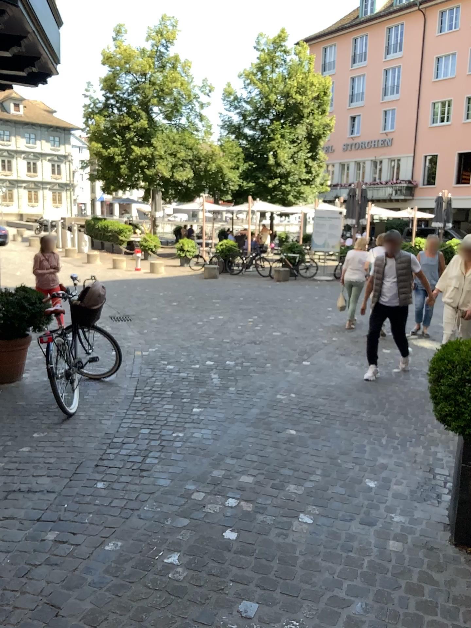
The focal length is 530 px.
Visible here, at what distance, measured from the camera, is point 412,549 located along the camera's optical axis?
2.76m

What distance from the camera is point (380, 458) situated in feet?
12.8

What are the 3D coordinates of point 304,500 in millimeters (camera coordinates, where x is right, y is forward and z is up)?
(418, 3254, -1161)

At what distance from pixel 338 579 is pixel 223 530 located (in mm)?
689

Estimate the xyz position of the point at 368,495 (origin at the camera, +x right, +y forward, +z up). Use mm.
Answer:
(832, 3338, -1160)

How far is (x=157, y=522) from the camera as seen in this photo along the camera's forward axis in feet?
9.76

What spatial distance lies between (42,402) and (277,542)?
2968 mm

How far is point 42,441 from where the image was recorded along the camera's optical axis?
13.3 ft

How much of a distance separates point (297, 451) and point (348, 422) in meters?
0.84

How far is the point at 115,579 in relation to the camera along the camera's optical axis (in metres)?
2.48

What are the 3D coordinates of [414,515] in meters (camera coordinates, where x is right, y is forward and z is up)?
(1.05, 3.11, -1.20)

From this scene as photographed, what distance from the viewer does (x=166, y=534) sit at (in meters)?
2.86

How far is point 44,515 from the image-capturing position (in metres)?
3.01

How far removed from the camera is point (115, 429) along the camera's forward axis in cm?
434

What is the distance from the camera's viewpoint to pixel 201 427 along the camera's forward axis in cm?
445
